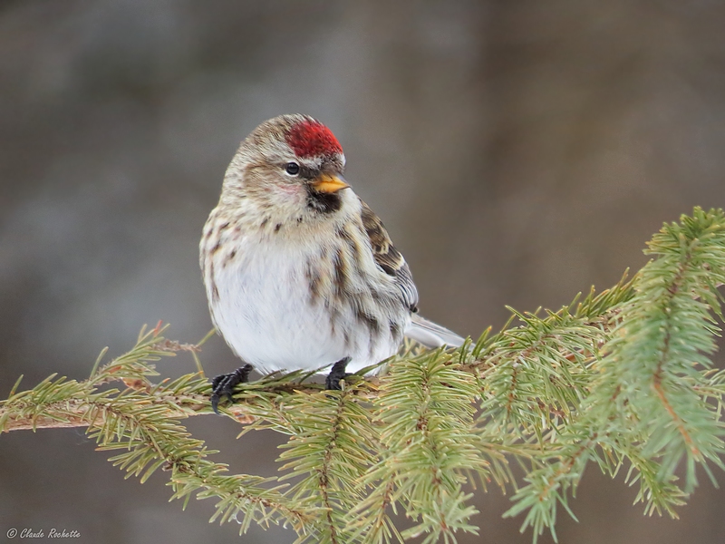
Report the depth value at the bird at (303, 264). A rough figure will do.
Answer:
It's roughly 29 centimetres from the lens.
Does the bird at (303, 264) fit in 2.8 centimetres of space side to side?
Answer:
No.
